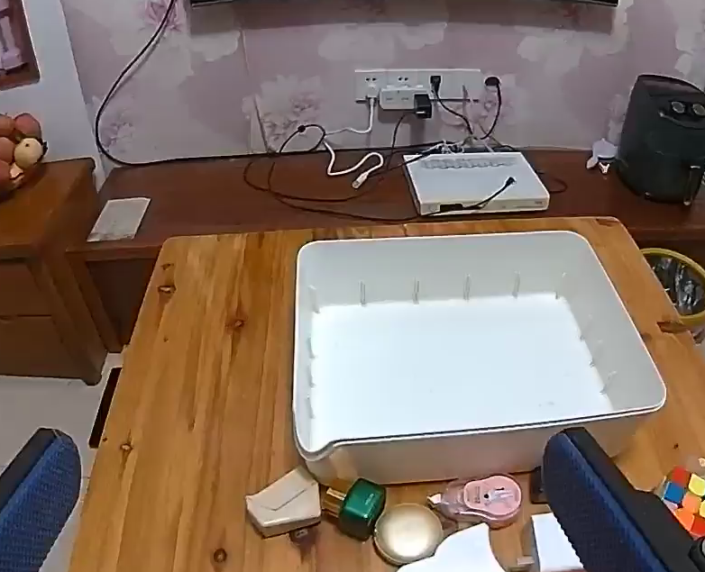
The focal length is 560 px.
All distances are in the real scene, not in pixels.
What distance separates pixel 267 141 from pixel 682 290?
1.14m

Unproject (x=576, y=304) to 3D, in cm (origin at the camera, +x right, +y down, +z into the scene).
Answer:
(24.7, 2.0, 57.6)

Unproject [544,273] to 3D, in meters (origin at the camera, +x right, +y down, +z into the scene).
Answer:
(0.213, -0.013, 0.591)

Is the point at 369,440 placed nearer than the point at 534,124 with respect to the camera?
Yes

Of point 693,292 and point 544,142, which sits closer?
point 693,292

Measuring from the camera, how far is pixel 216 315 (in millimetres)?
595

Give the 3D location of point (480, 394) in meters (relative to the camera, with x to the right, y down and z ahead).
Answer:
(0.122, 0.103, 0.512)

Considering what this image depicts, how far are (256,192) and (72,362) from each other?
0.64 m

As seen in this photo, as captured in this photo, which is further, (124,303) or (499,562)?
(124,303)

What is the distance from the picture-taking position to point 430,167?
1.32 metres

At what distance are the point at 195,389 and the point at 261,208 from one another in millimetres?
807

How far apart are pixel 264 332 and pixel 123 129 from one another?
3.569ft

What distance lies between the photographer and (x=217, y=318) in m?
0.59

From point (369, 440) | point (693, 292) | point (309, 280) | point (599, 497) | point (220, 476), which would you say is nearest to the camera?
point (599, 497)

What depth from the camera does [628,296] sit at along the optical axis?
0.61 metres

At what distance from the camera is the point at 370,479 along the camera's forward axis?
1.403ft

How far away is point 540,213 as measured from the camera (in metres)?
1.24

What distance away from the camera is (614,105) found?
1396 mm

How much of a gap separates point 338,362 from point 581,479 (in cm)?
45.4

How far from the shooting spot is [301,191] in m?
1.33

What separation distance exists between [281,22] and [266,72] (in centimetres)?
14.2

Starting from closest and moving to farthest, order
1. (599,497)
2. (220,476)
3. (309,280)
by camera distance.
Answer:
(599,497)
(220,476)
(309,280)

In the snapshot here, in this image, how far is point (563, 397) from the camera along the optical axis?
50.2cm
